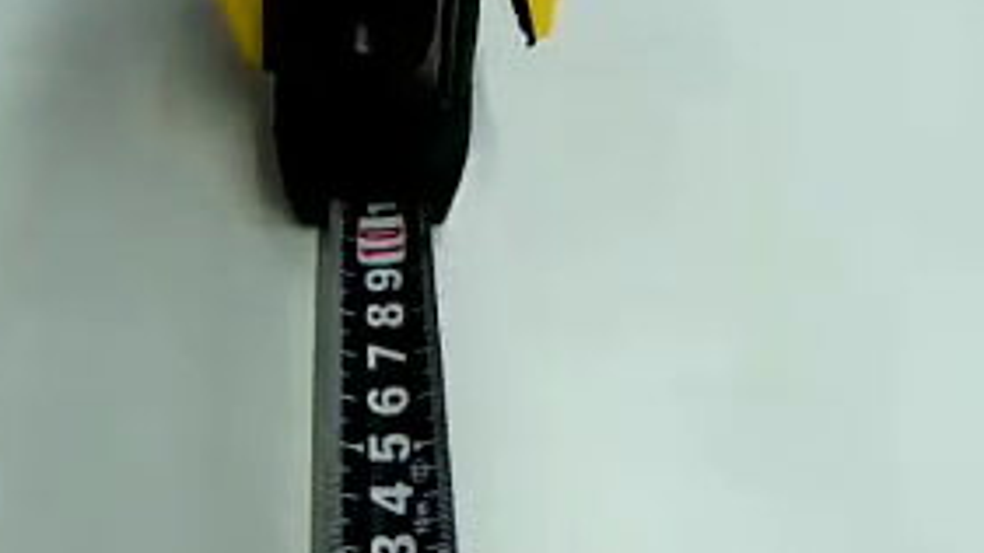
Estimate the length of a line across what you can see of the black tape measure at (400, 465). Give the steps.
Actual size ≈ 2.3 cm
Edges: (320, 465), (446, 465)
Size in the image = 446 - 320 = 126 px
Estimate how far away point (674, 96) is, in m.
0.216
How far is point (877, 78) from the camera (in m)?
0.232
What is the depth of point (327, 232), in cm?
16.6
